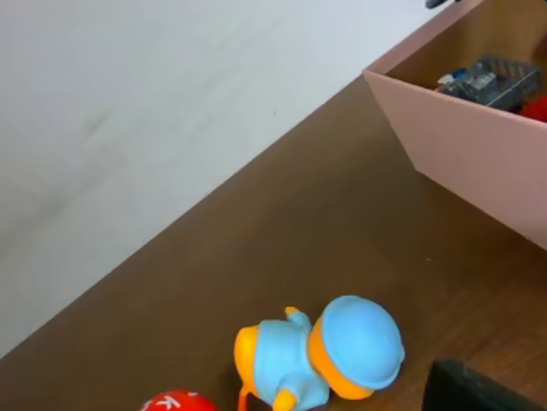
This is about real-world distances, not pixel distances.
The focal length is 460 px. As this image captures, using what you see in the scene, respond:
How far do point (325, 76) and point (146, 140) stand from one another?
0.249 meters

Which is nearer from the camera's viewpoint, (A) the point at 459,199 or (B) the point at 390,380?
(B) the point at 390,380

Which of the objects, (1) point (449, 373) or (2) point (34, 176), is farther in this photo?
(2) point (34, 176)

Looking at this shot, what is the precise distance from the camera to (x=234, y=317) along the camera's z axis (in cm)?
40.1

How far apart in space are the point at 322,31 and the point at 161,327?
414 millimetres

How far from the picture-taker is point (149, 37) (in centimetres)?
54.2

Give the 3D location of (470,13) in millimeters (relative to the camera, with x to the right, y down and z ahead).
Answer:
(144, -142, 364)

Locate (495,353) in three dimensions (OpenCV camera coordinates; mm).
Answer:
(117, 79, 256)

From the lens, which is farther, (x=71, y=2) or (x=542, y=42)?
(x=71, y=2)

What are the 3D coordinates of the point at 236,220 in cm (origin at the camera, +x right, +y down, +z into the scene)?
(-4.4, 1.7, 53.0)

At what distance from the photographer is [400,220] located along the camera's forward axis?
1.237 feet

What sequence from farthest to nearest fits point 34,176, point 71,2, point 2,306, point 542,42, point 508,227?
point 2,306, point 34,176, point 71,2, point 542,42, point 508,227

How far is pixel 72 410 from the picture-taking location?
1.413 ft

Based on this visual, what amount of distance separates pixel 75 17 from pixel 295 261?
14.91 inches

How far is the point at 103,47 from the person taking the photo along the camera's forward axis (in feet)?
1.738

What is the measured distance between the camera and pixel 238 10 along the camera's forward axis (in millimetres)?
561

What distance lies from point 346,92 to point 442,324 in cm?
40.1

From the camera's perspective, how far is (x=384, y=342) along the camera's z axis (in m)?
0.258

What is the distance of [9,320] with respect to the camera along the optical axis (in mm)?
615

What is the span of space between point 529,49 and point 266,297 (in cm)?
28.8

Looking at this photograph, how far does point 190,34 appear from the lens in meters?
0.554

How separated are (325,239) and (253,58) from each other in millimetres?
288

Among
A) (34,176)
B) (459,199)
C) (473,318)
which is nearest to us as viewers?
(473,318)
